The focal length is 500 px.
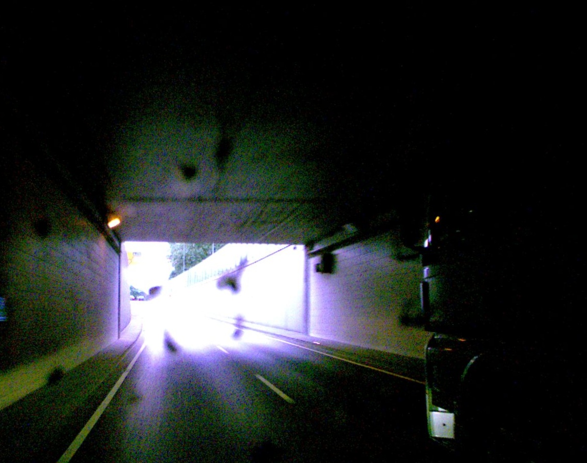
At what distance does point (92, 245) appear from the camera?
44.9ft

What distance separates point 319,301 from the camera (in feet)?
73.8

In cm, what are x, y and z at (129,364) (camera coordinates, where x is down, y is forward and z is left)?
(360, 1303, 445)

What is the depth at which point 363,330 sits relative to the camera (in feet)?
58.4

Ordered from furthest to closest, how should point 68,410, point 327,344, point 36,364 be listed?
1. point 327,344
2. point 36,364
3. point 68,410

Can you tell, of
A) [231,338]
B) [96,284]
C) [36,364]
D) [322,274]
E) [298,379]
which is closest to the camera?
[36,364]

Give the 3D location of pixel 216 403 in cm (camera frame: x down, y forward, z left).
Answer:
(272, 773, 117)

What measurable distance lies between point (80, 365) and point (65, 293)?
7.80ft

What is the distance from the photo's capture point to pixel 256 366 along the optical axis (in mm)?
12748

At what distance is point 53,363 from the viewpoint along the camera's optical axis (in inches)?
345

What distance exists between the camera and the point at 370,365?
13.4 metres

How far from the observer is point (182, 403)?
25.2 ft

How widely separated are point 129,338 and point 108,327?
5.76 meters

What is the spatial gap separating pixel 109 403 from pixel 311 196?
353 inches

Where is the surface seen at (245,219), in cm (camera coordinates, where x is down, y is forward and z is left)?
(-43, 1816, 166)

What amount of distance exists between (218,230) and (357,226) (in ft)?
17.4

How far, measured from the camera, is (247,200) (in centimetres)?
1496

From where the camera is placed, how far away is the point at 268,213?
16917mm

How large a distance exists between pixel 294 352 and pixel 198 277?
2189 inches

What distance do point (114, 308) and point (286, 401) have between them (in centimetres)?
1371

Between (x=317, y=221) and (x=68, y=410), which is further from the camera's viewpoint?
(x=317, y=221)

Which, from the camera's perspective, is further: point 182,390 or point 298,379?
point 298,379

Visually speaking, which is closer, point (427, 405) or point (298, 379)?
point (427, 405)
